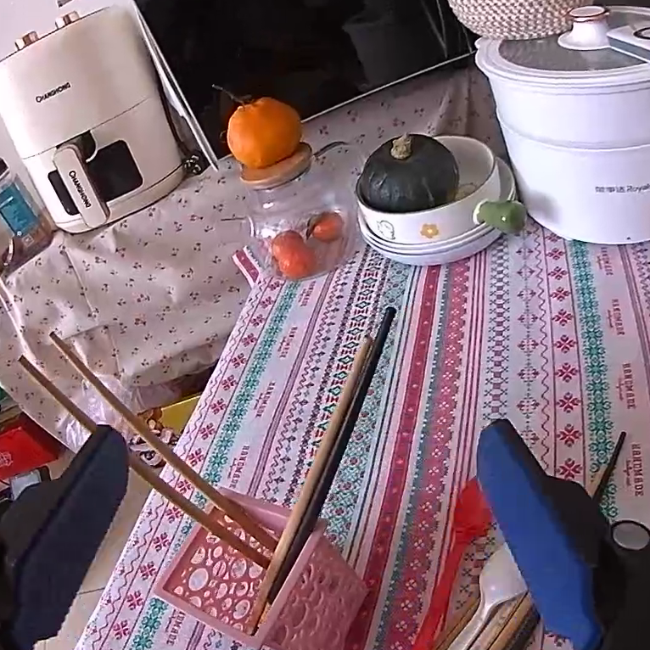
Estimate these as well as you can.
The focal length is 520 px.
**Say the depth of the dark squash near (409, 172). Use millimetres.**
481

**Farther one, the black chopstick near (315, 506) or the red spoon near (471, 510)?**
red spoon

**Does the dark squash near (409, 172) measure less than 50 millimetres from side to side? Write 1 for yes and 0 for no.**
0

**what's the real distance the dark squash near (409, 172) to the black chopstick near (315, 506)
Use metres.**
0.342

